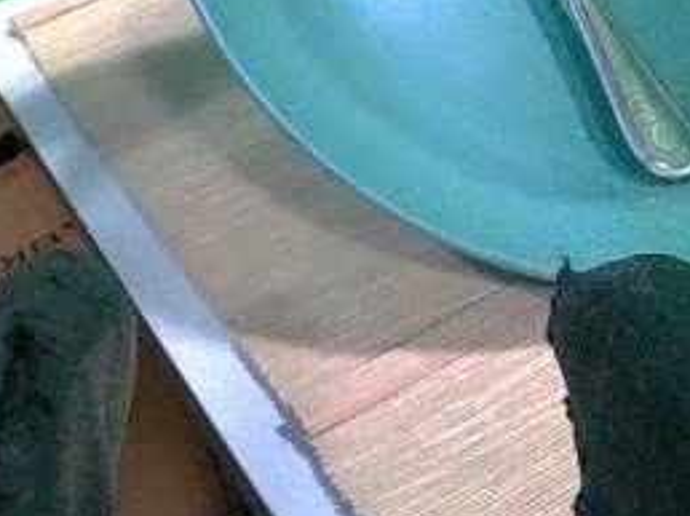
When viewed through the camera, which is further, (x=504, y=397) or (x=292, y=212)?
(x=292, y=212)

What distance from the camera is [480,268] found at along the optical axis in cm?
28.2

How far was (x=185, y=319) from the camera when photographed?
0.293 metres

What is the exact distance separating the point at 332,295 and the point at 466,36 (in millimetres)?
78

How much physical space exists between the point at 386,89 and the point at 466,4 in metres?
0.034

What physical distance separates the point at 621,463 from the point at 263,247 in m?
0.221

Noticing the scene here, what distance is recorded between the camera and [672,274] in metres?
0.091

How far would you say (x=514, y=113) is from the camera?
28.7 centimetres

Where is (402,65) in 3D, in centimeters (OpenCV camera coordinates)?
(1.4, -5.1, 28.6)

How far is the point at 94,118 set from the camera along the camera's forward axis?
14.33 inches

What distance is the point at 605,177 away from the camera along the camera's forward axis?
0.932ft

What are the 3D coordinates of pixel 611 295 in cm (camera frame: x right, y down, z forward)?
(2.2, 0.3, 9.1)

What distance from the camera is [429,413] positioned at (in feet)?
0.844

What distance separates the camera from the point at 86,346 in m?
0.083

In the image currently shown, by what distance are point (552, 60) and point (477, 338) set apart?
3.13 inches

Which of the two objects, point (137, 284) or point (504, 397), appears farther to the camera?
point (137, 284)

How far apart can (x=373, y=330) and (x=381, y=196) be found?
0.116ft

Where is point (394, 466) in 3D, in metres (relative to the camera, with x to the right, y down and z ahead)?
(0.010, 0.047, 0.249)

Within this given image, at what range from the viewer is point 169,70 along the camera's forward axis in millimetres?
375

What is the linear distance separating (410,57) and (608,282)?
7.94 inches
